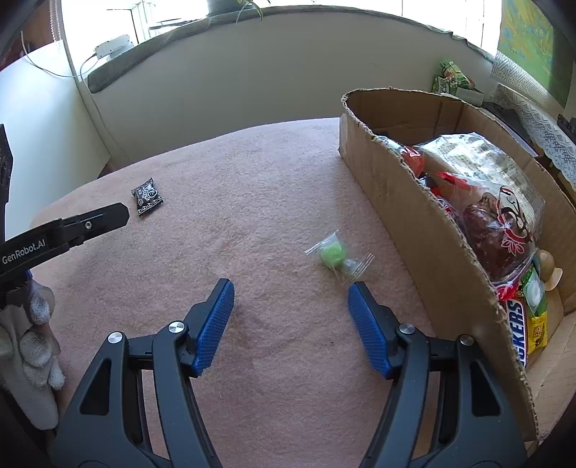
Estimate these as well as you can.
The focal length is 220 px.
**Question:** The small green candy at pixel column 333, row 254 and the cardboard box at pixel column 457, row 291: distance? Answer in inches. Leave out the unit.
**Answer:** 2.8

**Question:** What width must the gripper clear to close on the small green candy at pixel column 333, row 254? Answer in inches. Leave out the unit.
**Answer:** 0.6

